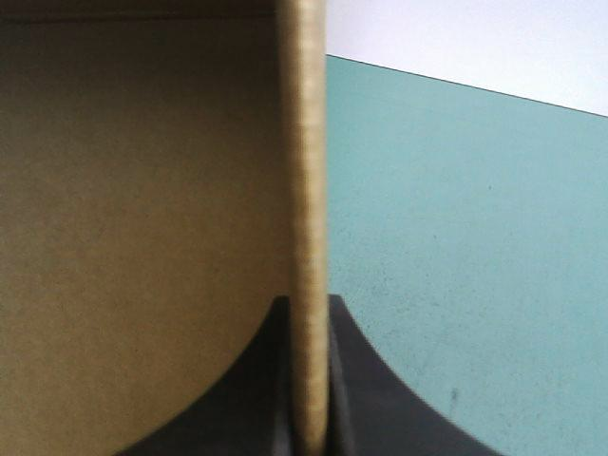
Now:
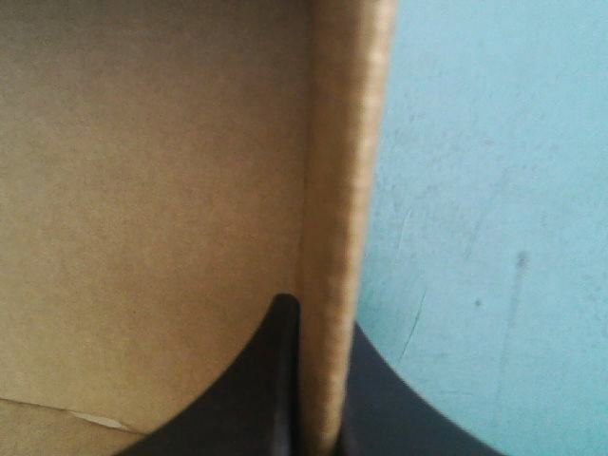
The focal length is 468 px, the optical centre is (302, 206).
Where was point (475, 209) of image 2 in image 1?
[424, 350]
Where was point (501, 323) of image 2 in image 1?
hidden
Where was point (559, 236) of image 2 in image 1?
[482, 379]
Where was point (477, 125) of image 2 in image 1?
[429, 292]
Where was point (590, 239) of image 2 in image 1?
[505, 386]
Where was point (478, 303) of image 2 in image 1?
hidden
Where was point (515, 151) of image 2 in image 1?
[454, 314]
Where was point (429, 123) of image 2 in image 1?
[396, 285]
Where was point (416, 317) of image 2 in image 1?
hidden
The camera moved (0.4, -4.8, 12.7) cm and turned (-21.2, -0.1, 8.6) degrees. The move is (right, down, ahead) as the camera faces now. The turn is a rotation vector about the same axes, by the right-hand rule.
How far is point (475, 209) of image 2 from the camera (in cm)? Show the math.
Same point in image 1: (424, 350)
Lens distortion: small
Without the rotation = (424, 350) rotated by (21.2, 0.1, -8.6) degrees = (427, 154)
Disparity in y = 154 - 209 = -55 px
Pixels from centre = 154 - 206 = -52 px
Depth = (focal length * move down - pixels from centre * move ahead) / disparity = (468 * (-4.8) - (-52) * 12.7) / (-55) = (-2246.4 - (-660.4)) / (-55) = -1586 / (-55) = 28.8 cm
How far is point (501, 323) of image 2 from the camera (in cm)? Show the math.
Same point in image 1: hidden, so can't triangulate
Depth ~ 27.7 cm
